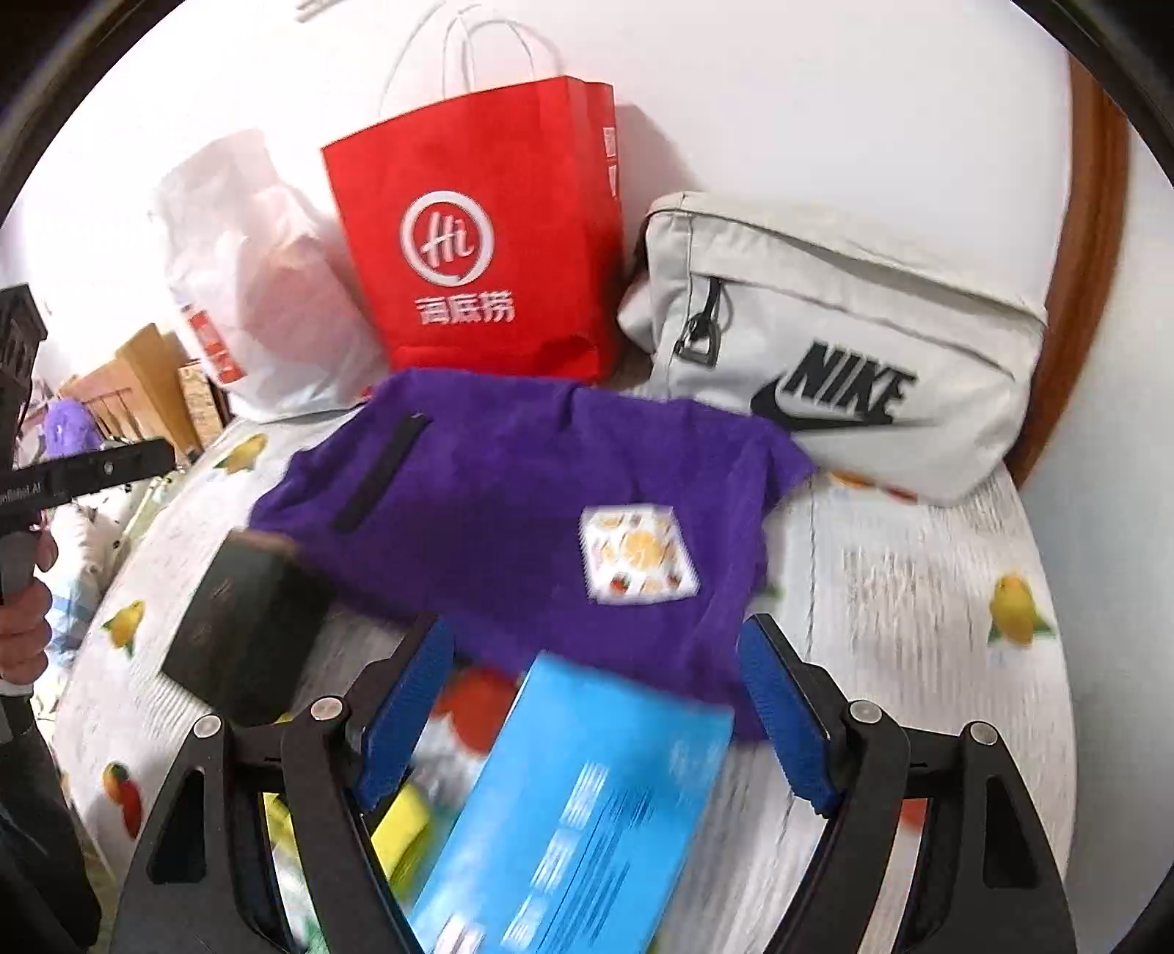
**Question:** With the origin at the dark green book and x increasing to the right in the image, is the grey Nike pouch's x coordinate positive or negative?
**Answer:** positive

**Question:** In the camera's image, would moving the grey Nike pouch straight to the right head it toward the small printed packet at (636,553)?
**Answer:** no

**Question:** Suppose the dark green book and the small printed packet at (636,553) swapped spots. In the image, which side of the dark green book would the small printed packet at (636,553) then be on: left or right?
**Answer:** left

